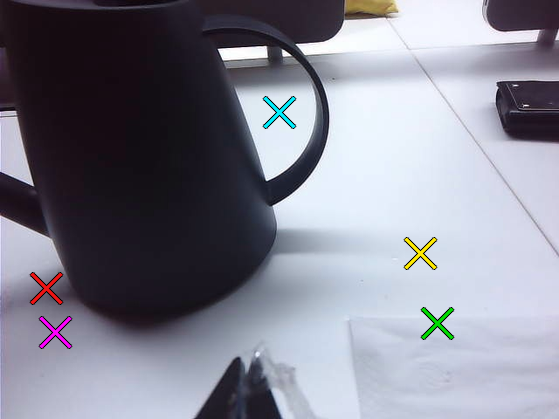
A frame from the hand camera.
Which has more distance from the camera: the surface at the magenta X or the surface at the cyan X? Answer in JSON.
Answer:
{"result": "surface at the cyan X"}
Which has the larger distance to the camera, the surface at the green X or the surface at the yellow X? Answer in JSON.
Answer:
{"result": "surface at the yellow X"}
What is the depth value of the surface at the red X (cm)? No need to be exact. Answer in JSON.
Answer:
{"result_cm": 27}
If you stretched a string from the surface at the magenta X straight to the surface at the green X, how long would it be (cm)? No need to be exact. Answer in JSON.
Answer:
{"result_cm": 23}
